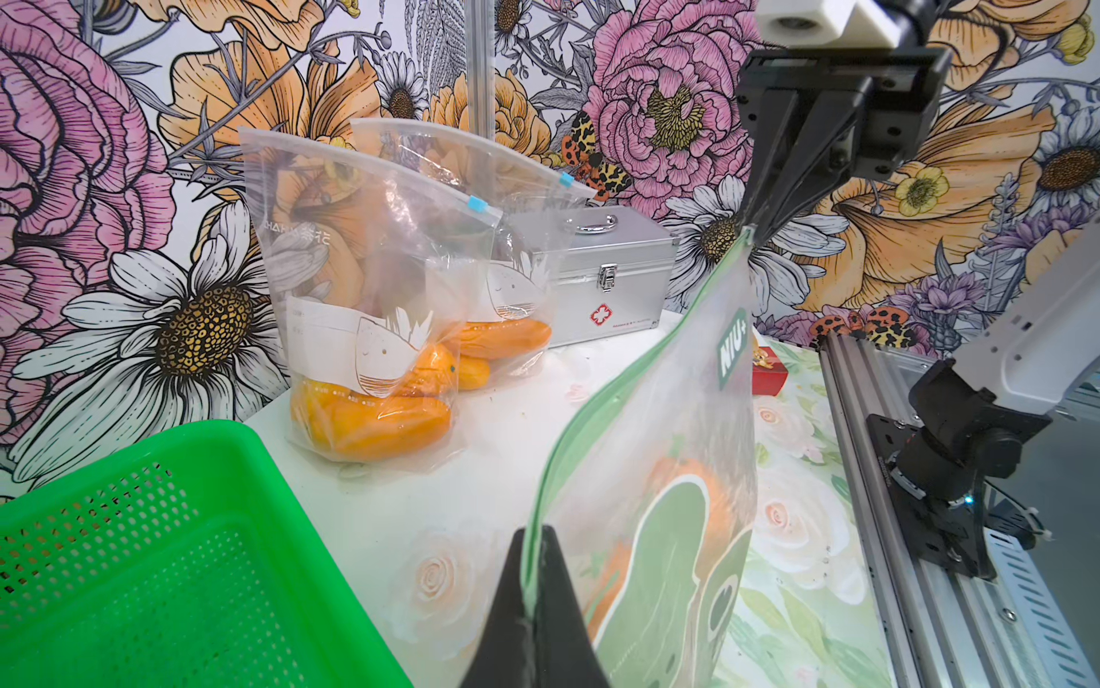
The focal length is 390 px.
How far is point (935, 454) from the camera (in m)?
0.421
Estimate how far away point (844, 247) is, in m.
0.652
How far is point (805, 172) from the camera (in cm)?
22.7
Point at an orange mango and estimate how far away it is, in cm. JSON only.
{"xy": [357, 426], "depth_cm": 40.0}
